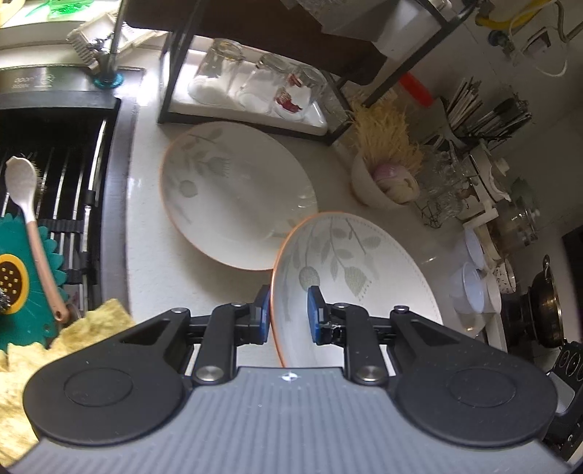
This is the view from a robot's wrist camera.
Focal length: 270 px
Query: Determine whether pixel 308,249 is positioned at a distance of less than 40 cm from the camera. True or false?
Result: true
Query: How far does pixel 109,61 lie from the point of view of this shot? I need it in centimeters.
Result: Maybe 24.6 cm.
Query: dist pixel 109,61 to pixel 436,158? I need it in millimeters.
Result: Looks like 597 mm.
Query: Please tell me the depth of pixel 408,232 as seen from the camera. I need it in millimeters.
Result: Its depth is about 497 mm.
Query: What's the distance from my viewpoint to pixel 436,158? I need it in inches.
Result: The camera is 19.6 in from pixel 436,158.
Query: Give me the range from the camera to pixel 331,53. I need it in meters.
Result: Looks like 0.354 m.
